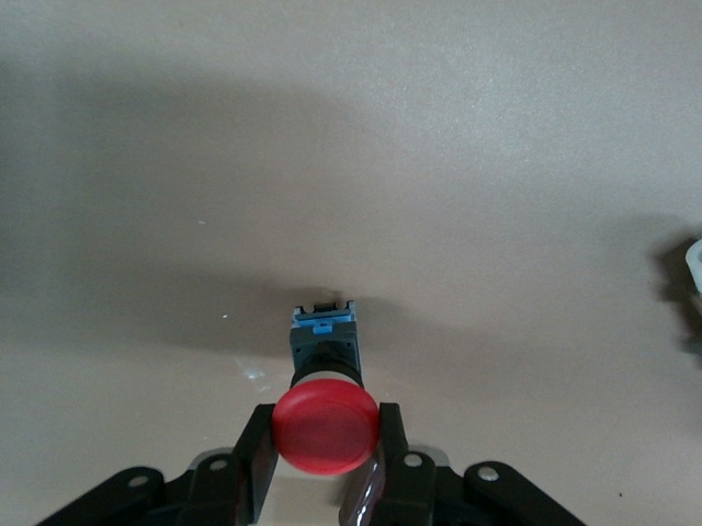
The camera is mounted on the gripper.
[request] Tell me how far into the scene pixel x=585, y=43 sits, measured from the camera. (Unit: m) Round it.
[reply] Its depth is about 0.19 m.
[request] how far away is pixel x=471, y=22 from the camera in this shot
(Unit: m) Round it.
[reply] 0.18 m from the camera.
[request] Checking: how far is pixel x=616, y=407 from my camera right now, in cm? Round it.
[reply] The depth is 26 cm.
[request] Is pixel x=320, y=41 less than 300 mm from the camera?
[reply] Yes
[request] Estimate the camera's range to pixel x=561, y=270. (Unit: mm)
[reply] 227 mm, roughly.
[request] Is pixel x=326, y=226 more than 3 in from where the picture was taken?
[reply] Yes
